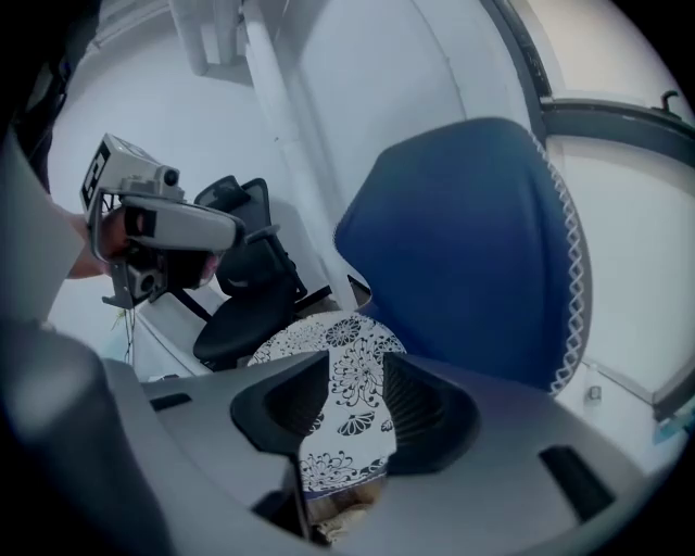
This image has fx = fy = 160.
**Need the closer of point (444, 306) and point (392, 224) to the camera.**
Going with point (444, 306).

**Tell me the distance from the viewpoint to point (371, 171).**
32.4 cm from the camera.

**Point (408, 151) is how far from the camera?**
It's about 21.6 cm away.

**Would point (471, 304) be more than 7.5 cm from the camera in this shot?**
Yes

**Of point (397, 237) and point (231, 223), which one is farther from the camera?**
That's point (397, 237).

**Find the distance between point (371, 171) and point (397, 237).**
Roughly 17.7 cm in a straight line.

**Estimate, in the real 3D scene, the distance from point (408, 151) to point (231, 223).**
26.5 cm

